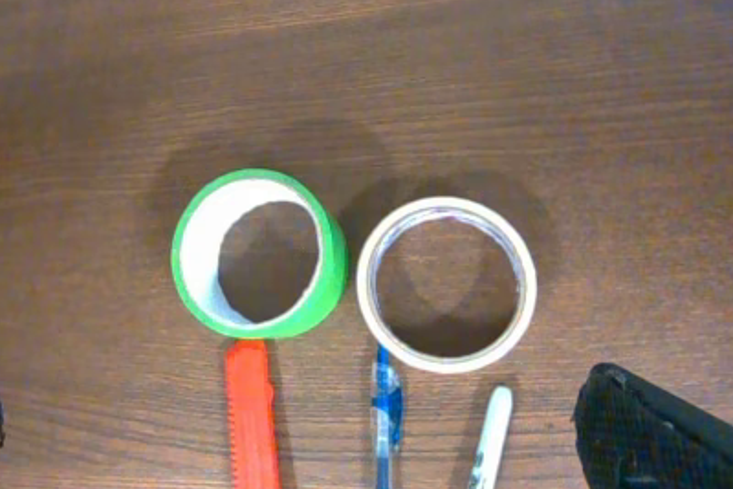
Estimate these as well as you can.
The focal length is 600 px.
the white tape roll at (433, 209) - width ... 3.6 inches
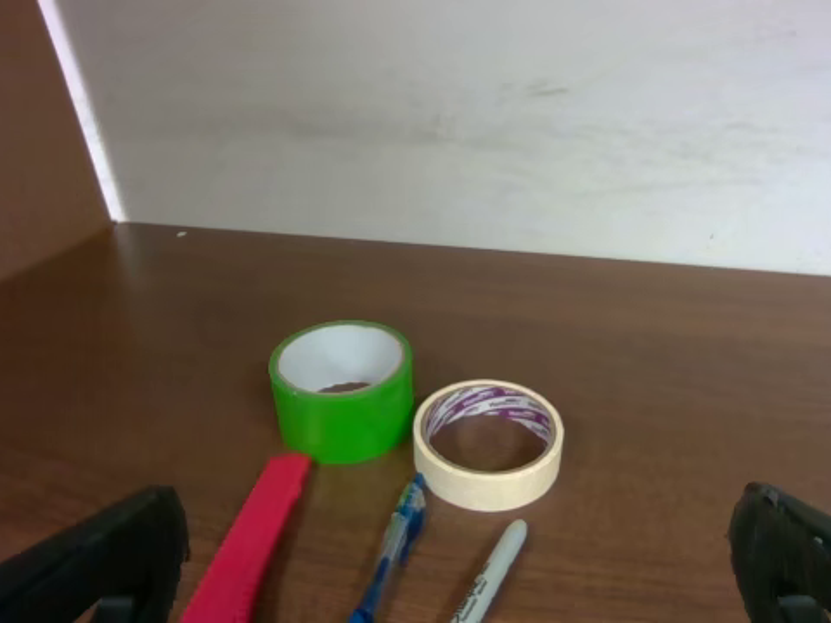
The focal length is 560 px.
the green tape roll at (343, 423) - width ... 3.2 inches
